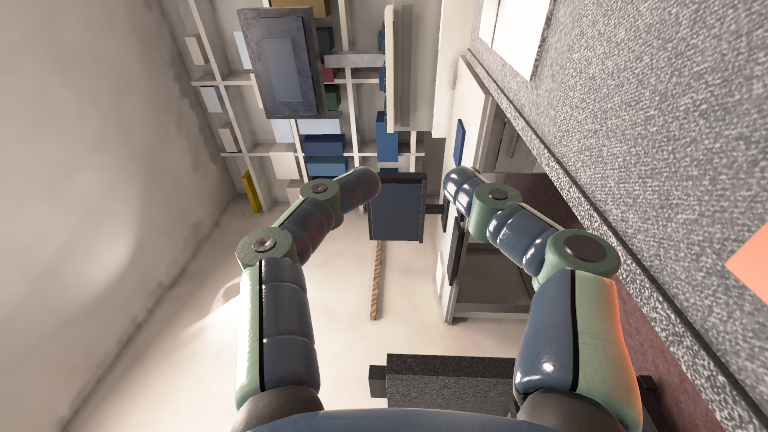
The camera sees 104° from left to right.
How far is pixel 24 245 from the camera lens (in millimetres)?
1490

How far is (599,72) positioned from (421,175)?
1392 millimetres

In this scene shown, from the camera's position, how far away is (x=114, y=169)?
1.952 meters

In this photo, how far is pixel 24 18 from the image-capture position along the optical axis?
58.29 inches

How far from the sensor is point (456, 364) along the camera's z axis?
1.156m

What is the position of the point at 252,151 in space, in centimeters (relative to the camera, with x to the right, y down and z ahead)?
(-118.6, -58.2, 272.5)

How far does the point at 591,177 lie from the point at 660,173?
0.140m

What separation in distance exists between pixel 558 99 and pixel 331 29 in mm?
2018

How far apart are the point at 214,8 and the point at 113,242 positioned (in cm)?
176.8

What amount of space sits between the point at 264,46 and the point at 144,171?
1.285m

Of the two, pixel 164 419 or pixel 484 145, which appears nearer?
pixel 484 145

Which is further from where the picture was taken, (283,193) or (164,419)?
(283,193)

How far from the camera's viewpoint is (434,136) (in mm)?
1954

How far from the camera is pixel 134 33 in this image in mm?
2088

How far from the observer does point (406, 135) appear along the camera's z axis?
2.733 m

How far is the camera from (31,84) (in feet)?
4.958

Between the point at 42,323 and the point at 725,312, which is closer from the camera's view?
the point at 725,312

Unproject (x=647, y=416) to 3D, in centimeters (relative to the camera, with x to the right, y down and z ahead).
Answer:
(98.7, 75.1, 113.2)

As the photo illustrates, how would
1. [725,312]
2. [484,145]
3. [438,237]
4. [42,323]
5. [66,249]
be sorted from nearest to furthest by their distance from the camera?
[725,312]
[484,145]
[42,323]
[66,249]
[438,237]

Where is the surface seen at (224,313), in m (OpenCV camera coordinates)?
(-1.173, 0.717, 2.222)

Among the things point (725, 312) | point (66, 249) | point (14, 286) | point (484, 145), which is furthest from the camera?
point (66, 249)

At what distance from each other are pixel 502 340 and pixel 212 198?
2.832m

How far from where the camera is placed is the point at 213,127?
294.0cm
